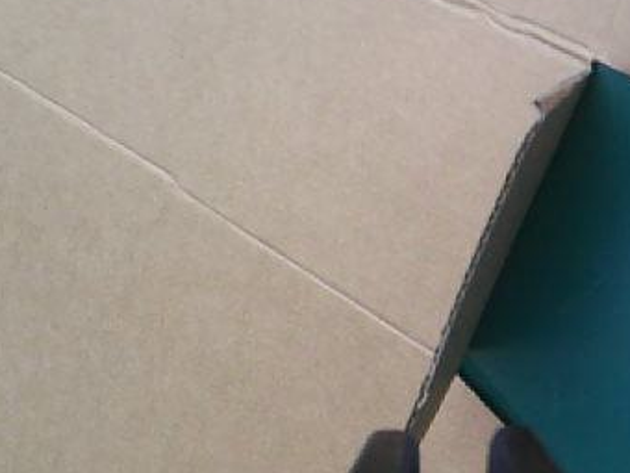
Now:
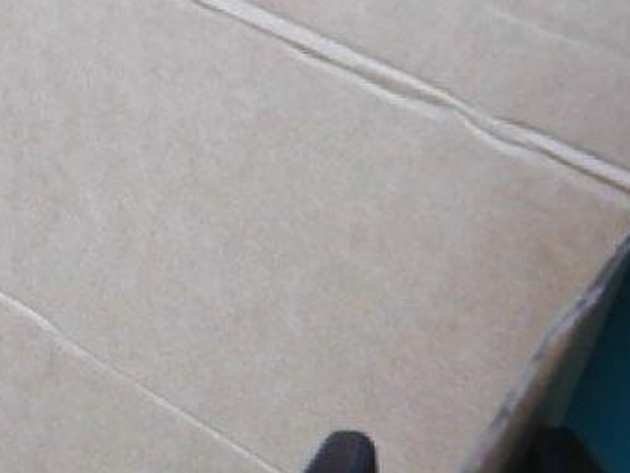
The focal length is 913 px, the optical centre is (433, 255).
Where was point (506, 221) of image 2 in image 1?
[505, 81]
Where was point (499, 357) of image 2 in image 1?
[488, 174]
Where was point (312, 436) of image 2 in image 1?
[352, 248]
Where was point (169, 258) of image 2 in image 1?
[276, 121]
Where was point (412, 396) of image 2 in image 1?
[427, 209]
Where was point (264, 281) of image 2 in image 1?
[340, 133]
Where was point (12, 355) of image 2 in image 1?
[132, 208]
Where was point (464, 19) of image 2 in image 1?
out of view
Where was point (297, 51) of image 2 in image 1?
out of view
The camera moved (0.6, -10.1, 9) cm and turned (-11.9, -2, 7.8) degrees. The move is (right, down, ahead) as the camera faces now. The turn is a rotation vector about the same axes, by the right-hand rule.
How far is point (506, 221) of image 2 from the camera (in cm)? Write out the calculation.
Match in image 1: (505, 81)
Lens distortion: small
Without the rotation = (505, 81) rotated by (11.9, 2, -7.8) degrees = (503, -138)
Parallax in y = -138 - 221 = -359 px
Pixels from centre = -138 - 255 = -393 px
Depth = (focal length * move down - pixels from centre * move ahead) / parallax = (913 * (-10.1) - (-393) * 9) / (-359) = (-9221.3 - (-3537)) / (-359) = -5684.3 / (-359) = 15.8 cm
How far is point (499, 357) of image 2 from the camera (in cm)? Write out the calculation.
Match in image 1: (488, 174)
Lens distortion: small
Without the rotation = (488, 174) rotated by (11.9, 2, -7.8) degrees = (498, -33)
Parallax in y = -33 - 357 = -390 px
Pixels from centre = -33 - 255 = -288 px
Depth = (focal length * move down - pixels from centre * move ahead) / parallax = (913 * (-10.1) - (-288) * 9) / (-390) = (-9221.3 - (-2592)) / (-390) = -6629.3 / (-390) = 17.0 cm
